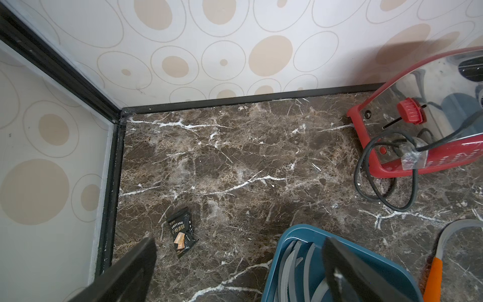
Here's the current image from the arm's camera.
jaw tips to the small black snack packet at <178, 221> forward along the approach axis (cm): 19.0
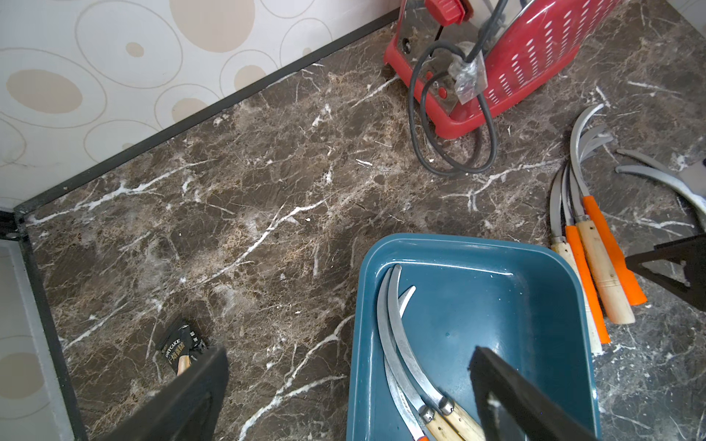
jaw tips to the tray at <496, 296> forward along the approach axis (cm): 19.3
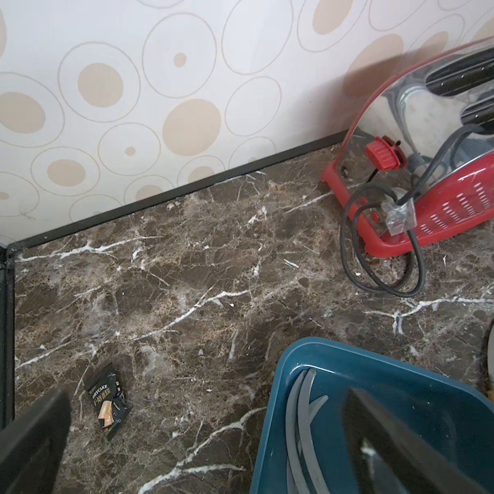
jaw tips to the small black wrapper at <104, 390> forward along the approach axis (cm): 20.1
